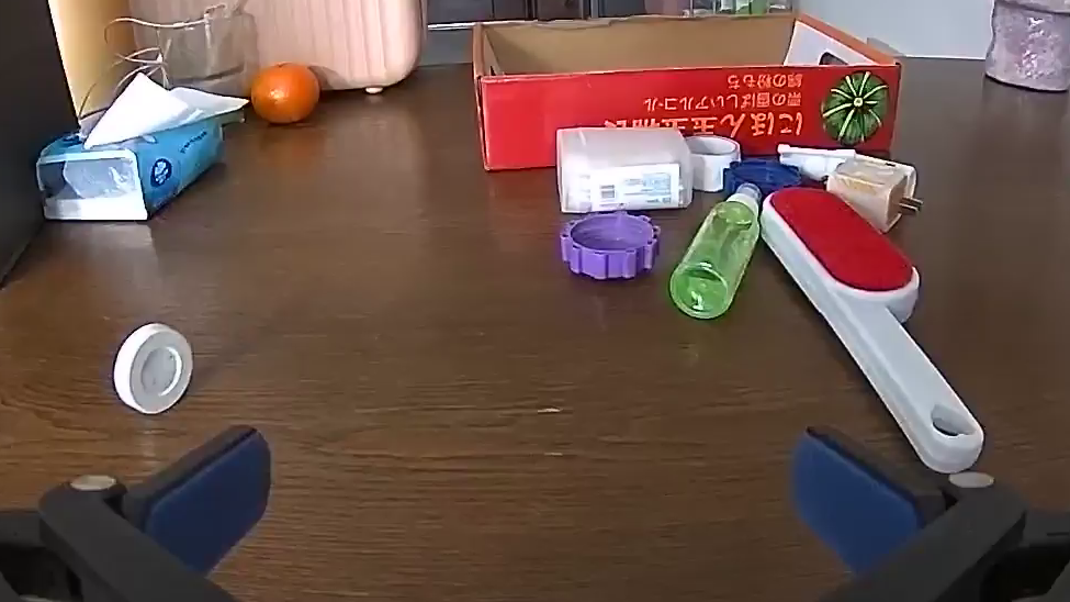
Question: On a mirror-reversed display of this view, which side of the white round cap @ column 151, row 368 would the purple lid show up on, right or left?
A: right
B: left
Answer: B

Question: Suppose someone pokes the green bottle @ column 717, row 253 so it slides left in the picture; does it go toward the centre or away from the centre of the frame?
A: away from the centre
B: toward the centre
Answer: B

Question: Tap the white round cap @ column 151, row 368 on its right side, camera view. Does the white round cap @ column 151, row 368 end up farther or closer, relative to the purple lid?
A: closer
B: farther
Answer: B

